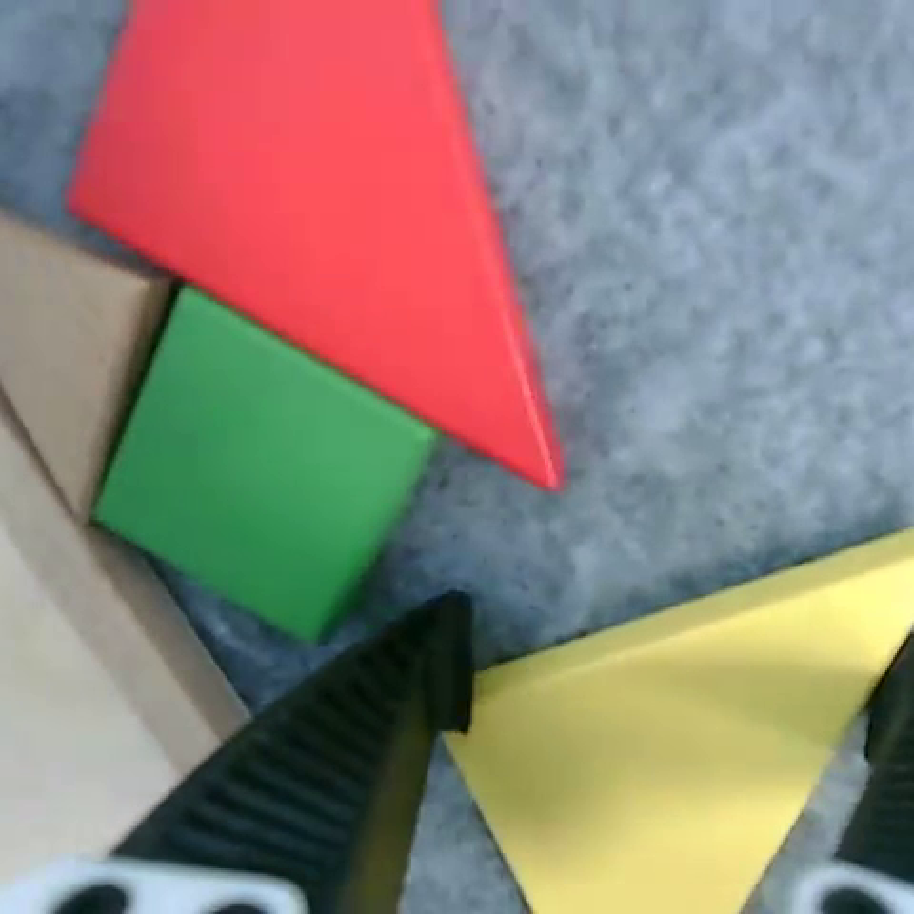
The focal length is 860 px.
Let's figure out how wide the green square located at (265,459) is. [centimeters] 3.5 centimeters
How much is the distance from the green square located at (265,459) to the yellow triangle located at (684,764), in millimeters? 66 millimeters
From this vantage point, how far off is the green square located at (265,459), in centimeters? 10.6 centimeters
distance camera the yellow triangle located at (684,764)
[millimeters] 112 millimeters
